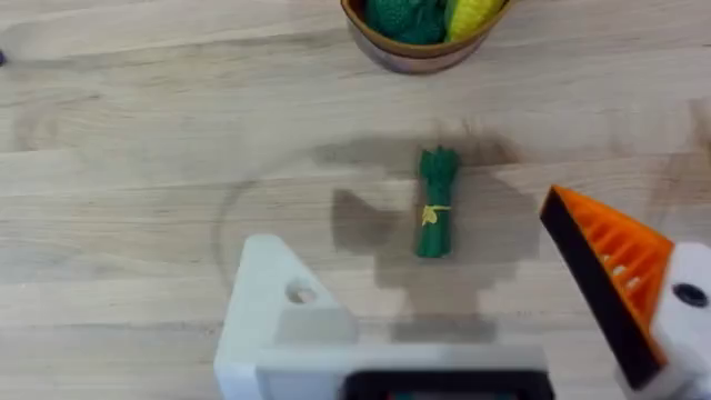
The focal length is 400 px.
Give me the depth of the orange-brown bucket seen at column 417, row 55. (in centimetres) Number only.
33.6
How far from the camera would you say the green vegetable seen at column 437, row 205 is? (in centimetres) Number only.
36.3
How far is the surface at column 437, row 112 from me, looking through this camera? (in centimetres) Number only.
39.3
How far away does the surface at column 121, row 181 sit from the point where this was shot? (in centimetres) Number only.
41.7
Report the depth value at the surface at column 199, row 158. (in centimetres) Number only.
41.2
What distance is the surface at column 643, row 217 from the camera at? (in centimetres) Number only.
36.8
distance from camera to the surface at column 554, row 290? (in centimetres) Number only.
37.1
